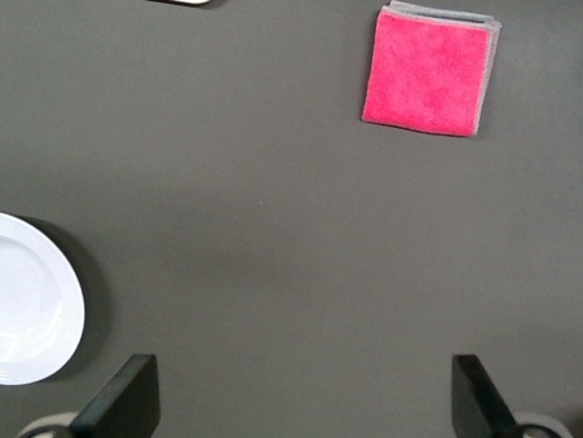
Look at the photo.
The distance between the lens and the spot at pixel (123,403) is 5 inches.
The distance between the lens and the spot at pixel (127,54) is 22 inches.
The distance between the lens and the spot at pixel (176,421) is 26 inches.
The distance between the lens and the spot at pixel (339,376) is 24 inches.
